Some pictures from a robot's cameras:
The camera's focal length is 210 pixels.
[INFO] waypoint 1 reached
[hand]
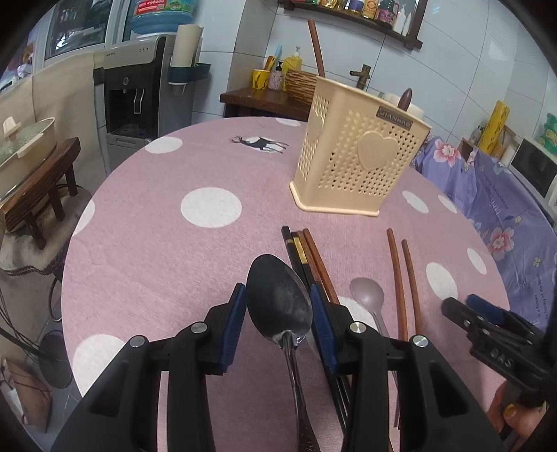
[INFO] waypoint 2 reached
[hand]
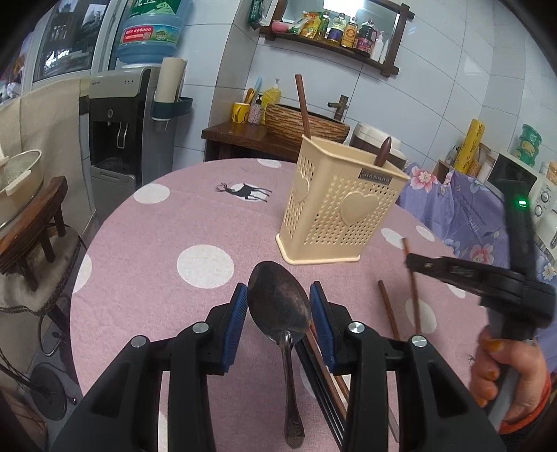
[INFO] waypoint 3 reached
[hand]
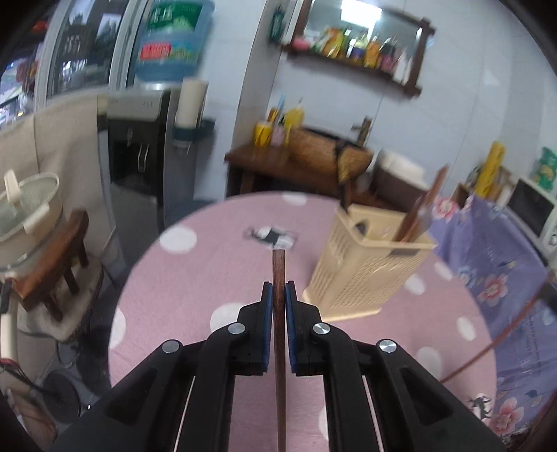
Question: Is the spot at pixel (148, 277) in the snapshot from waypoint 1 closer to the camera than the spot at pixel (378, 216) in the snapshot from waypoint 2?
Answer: yep

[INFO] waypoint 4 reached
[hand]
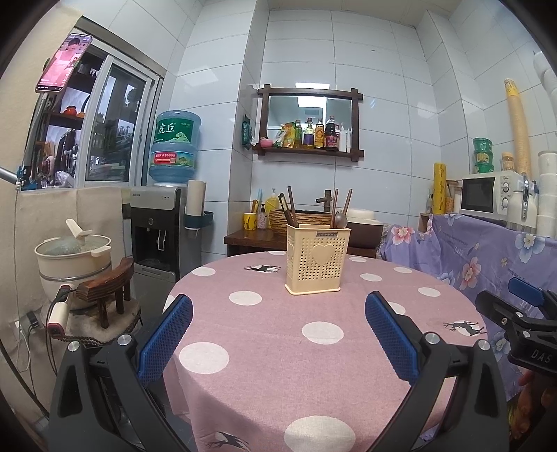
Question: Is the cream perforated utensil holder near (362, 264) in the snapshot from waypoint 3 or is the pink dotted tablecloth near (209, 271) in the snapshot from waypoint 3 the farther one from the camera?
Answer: the pink dotted tablecloth

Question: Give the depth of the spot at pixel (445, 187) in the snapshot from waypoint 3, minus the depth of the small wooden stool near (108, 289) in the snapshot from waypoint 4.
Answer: 67.0 centimeters

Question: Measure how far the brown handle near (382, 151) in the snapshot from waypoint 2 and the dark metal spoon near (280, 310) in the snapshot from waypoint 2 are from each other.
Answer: 27.5 centimeters

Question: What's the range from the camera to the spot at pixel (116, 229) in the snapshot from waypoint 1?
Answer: 17.7 centimeters

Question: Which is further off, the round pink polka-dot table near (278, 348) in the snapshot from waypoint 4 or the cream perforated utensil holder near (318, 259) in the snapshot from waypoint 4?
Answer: the cream perforated utensil holder

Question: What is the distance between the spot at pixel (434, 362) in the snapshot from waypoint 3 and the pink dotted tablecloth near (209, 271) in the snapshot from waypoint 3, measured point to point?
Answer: 41.3 centimeters

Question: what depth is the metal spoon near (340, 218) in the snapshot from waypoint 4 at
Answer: 51.0 centimeters

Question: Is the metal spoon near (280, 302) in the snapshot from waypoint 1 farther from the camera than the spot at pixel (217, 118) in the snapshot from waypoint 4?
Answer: nope

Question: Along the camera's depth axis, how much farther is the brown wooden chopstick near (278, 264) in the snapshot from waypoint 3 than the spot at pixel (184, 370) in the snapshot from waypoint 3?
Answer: 5.3 centimeters

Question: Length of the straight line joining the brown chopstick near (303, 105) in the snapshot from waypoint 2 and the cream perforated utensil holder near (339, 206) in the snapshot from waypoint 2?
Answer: 12.6 centimeters

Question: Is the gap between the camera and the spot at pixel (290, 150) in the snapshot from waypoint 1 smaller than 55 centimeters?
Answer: yep

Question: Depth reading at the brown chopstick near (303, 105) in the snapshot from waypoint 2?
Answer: 21.3 centimeters

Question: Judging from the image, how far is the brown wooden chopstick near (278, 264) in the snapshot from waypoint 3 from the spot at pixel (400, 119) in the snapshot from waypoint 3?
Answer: 123.1 centimeters

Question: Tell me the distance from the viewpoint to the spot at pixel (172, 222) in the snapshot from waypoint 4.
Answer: 90.2 centimeters

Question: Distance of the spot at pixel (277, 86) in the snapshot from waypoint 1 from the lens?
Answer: 88.6 centimeters

